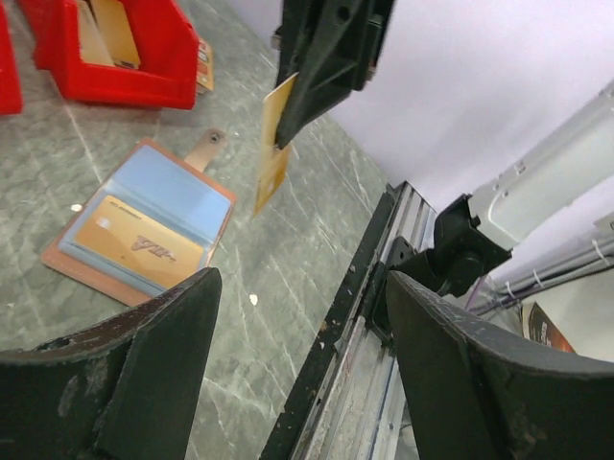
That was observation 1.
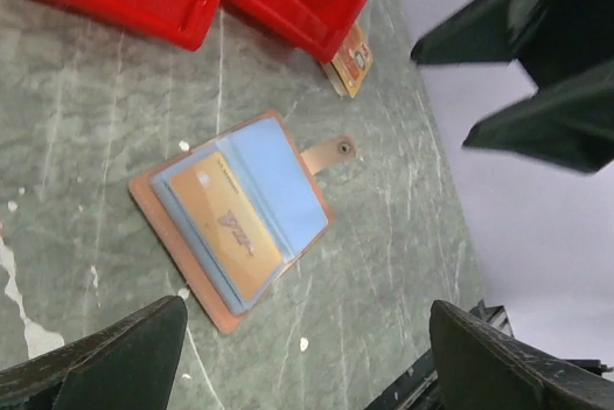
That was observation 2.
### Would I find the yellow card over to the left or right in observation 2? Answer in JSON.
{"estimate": "left"}

